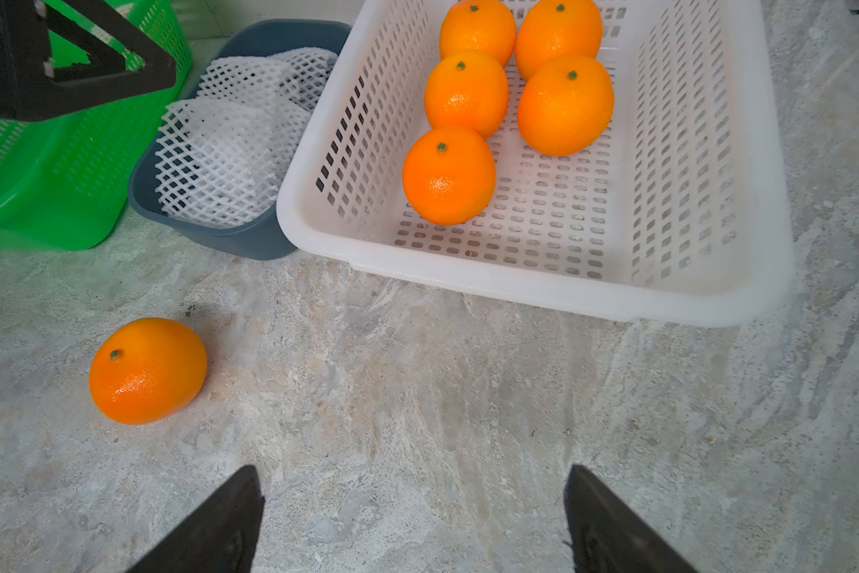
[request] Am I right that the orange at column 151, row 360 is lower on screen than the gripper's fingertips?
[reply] no
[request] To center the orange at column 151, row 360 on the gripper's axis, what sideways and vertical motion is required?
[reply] left by 18.9 centimeters, then down by 7.2 centimeters
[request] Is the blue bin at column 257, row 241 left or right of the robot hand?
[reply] left
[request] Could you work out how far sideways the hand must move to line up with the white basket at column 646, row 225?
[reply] right by 17.2 centimeters
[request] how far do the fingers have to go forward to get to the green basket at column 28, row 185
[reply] 22.6 centimeters
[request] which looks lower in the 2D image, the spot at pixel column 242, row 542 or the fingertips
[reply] the spot at pixel column 242, row 542
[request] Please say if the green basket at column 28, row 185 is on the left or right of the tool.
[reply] left
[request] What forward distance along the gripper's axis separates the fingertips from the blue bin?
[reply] 21.1 centimeters
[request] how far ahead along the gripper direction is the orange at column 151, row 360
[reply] 13.9 centimeters
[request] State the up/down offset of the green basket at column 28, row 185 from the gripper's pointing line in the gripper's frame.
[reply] up by 2.9 centimeters
